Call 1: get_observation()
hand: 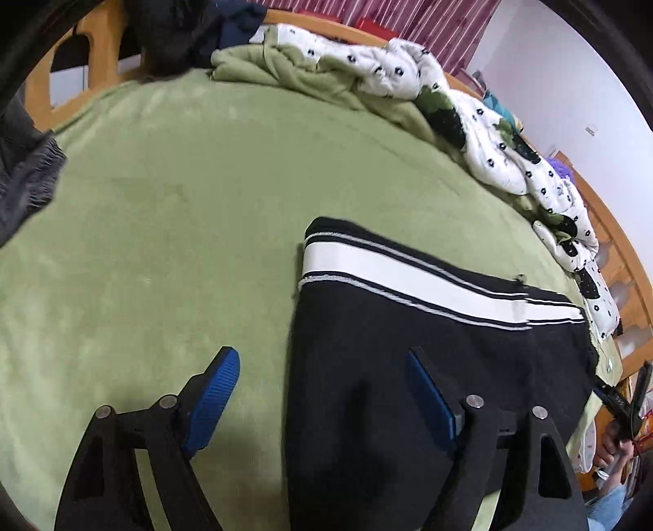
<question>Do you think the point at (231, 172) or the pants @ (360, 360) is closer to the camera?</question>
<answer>the pants @ (360, 360)</answer>
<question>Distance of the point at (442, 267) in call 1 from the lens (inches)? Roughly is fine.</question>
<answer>9 inches</answer>
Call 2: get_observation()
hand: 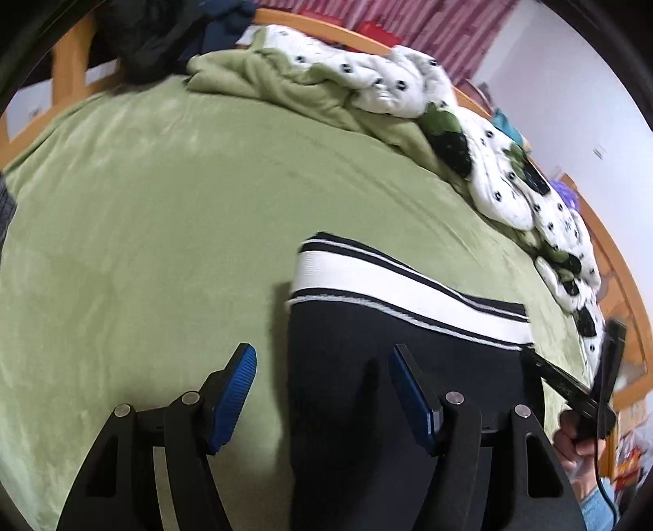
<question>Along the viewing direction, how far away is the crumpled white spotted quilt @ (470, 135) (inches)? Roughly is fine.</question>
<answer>20 inches</answer>
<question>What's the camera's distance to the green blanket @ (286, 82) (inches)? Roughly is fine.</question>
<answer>17 inches</answer>
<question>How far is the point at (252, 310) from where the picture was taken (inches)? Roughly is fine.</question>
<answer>8 inches</answer>
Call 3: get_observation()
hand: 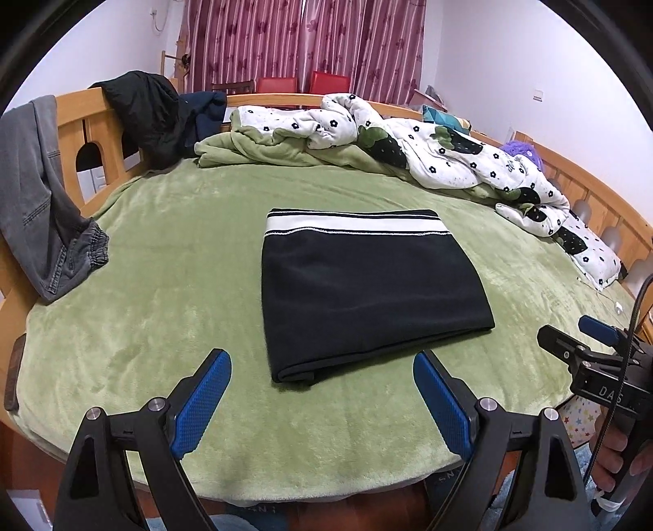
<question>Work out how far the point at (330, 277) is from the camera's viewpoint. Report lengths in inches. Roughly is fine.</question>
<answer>13 inches</answer>
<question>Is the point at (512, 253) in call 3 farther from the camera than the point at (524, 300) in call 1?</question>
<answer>yes</answer>
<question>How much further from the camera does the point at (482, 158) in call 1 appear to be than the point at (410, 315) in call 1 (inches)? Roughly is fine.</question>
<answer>14 inches</answer>
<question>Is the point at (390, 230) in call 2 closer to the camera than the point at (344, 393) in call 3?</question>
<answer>no</answer>
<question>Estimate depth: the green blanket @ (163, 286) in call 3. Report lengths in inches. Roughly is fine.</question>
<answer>13 inches</answer>
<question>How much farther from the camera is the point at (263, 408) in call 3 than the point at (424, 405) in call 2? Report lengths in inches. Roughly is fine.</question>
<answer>6 inches</answer>
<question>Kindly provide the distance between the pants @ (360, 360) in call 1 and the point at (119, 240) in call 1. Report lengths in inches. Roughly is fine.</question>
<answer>9 inches</answer>
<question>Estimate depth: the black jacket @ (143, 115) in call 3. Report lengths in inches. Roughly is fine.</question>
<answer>20 inches</answer>
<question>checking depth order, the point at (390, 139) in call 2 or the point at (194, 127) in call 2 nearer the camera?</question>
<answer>the point at (194, 127) in call 2</answer>
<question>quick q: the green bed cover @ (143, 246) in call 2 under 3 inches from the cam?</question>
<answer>no</answer>
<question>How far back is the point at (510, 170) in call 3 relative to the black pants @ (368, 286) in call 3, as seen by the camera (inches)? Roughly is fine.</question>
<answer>14 inches</answer>
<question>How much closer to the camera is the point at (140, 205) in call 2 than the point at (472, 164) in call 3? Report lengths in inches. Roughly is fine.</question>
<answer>20 inches</answer>
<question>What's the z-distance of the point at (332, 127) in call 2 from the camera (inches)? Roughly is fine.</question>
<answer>19 inches</answer>
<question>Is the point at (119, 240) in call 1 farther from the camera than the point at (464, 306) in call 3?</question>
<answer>no</answer>
